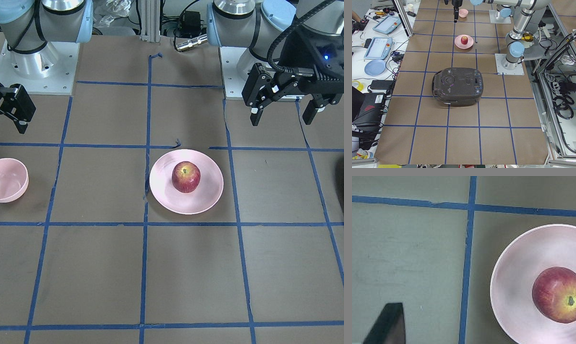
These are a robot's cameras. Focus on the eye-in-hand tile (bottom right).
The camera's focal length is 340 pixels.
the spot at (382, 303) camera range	0.537m
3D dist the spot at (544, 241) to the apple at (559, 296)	0.093m
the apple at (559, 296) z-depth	0.451m
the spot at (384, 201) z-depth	0.505m
